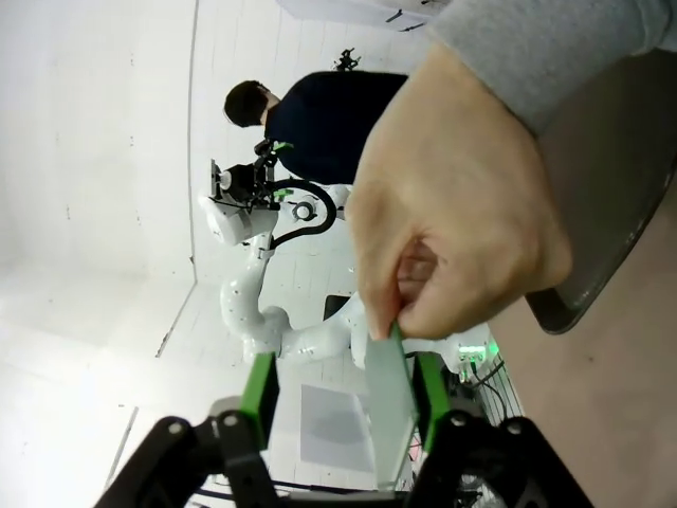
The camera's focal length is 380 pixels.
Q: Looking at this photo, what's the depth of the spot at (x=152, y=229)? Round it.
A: 3.4m.
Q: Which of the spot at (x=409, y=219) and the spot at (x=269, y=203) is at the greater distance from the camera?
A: The spot at (x=269, y=203).
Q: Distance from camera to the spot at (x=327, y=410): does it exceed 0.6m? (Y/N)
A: Y.
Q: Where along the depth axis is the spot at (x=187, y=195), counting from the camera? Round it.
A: 3.2m.
